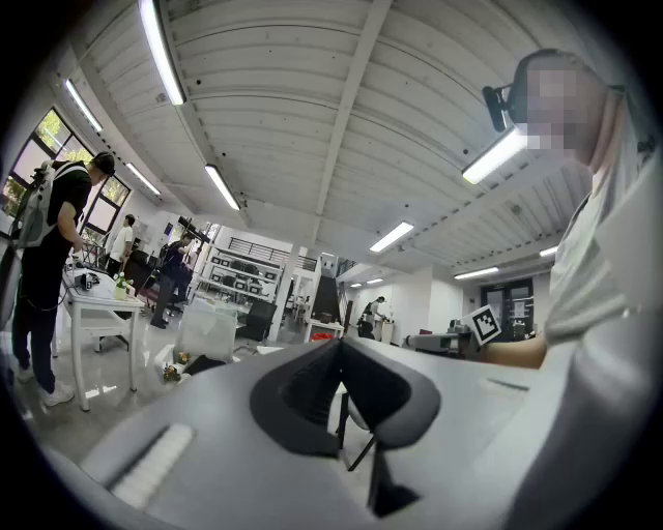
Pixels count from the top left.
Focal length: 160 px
The point at (x=424, y=151) is how far from the camera?
A) 2.77 m
B) 1.35 m
-> B
Can you tell how far the point at (x=404, y=228) is from the camera?
A) 4.40 m
B) 2.16 m
-> B
Between the point at (x=424, y=151) and the point at (x=217, y=219), what's the distance?
A) 2.89 m
B) 0.90 m
C) 1.62 m
D) 5.17 m
-> D
Please determine how far apart the point at (x=431, y=238) and the point at (x=261, y=264) are.
A) 1.92 m
B) 7.75 m
C) 3.86 m
-> C
Given the point at (x=431, y=238) and the point at (x=412, y=297), return the one closer to the camera.
A) the point at (x=431, y=238)
B) the point at (x=412, y=297)
-> A
